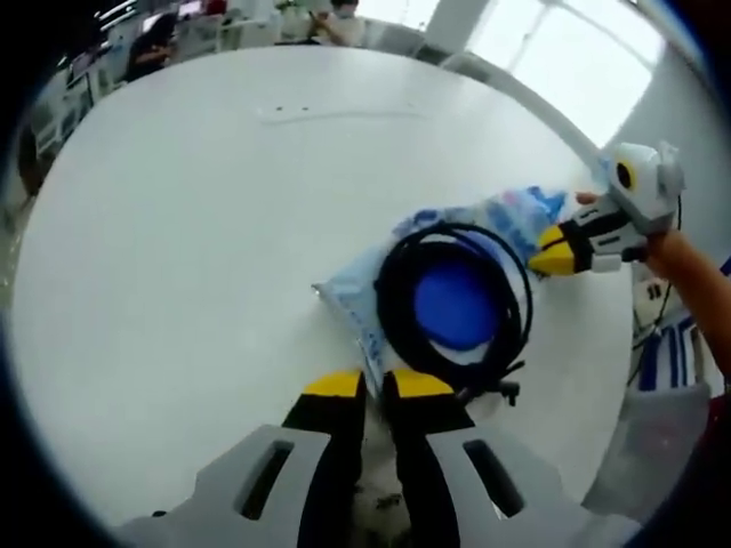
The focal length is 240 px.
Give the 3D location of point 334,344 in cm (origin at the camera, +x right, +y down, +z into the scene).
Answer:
(-2.3, 4.2, 12.9)

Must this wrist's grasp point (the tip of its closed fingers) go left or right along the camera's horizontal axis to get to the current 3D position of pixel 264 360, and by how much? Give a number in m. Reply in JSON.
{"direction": "left", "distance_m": 0.056}

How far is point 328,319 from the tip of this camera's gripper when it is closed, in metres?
0.034

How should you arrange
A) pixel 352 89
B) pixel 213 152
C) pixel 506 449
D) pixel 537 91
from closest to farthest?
pixel 506 449, pixel 213 152, pixel 352 89, pixel 537 91

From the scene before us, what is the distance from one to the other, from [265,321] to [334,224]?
8.4 centimetres

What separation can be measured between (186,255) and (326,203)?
0.361 ft

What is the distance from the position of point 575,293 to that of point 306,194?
322 millimetres

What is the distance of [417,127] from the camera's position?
0.998 ft

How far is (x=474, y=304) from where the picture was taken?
157mm

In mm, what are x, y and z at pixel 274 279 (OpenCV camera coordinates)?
(-61, 7, 137)

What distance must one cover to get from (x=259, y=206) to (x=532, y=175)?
467 mm

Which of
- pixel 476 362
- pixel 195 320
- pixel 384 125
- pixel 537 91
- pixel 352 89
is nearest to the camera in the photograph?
pixel 195 320

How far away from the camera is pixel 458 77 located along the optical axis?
837 mm

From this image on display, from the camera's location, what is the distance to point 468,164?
0.943 ft

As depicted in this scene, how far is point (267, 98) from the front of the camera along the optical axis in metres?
0.252

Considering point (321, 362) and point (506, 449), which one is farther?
point (321, 362)

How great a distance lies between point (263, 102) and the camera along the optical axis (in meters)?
0.244

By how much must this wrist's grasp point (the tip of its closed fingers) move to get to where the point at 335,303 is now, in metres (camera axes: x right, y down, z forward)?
(-0.020, -0.031, 0.009)

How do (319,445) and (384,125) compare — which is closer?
(319,445)

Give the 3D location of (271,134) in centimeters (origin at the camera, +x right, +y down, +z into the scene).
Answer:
(-10.9, -14.0, 20.9)

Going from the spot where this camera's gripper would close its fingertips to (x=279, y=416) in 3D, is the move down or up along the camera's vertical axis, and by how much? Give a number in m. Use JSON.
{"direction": "down", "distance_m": 0.025}

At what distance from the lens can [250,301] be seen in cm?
12.6

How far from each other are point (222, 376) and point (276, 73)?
48.8 centimetres

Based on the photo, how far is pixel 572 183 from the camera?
0.518 m

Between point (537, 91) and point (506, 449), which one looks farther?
point (537, 91)

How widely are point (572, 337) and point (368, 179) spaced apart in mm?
269

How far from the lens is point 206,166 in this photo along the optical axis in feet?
0.541
